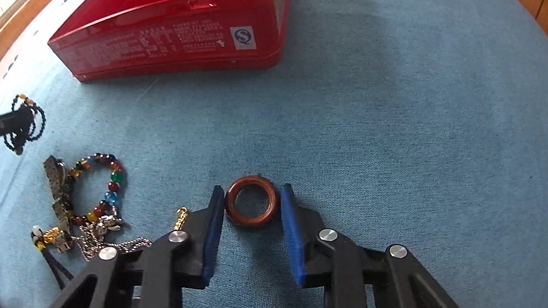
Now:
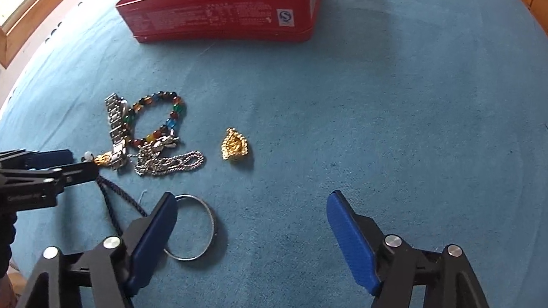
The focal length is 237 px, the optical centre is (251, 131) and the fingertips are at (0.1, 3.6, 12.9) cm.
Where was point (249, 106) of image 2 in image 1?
[203, 175]
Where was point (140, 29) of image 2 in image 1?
[77, 67]
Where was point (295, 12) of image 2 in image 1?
[255, 28]
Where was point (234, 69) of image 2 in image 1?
[181, 118]
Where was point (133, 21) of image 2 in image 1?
[67, 58]
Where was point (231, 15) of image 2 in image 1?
[171, 41]
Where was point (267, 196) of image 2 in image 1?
[240, 300]
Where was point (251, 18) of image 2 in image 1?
[197, 43]
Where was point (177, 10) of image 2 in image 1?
[109, 42]
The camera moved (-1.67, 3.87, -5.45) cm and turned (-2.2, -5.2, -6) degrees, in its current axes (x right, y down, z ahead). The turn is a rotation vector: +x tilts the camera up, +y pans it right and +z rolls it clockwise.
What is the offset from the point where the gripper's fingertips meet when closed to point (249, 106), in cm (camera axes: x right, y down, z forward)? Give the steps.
Match in image 1: (203, 175)
Lens distortion: small
With the camera's turn undone = (203, 175) rotated by (2.2, 5.2, 6) degrees = (221, 161)
Shift in y = 161 - 106 = 55 px
Pixels from centre = 161 - 131 = 30 px
Depth = (focal length × move down - pixels from centre × move ahead) / shift = (237 × 3.87 - 30 × (-5.45)) / 55 = (917.19 - (-163.5)) / 55 = 1080.69 / 55 = 19.6 cm
Right of the camera = (x - centre x) × depth / focal length = (249 - 251) × 19.6 / 237 = -0.2 cm
Down from the camera = (y - centre y) × depth / focal length = (106 - 131) × 19.6 / 237 = -2.1 cm
From the fingertips = (right, down, depth) - fingertips = (-0.2, -2.1, 19.6) - (0.1, 3.6, 12.9) = (-0.3, -5.7, 6.7) cm
Would the fingertips close on that exact spot? no
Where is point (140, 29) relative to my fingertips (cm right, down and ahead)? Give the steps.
Match in image 1: (77, 67)
Lens distortion: too large to triangulate
Depth ≈ 26.8 cm
Right of the camera ≈ -14.7 cm
Down from the camera ≈ -13.5 cm
From the fingertips = (right, down, depth) - fingertips = (-14.7, -13.5, 26.8) - (0.1, 3.6, 12.9) = (-14.8, -17.1, 13.9) cm
Would the fingertips close on that exact spot? no
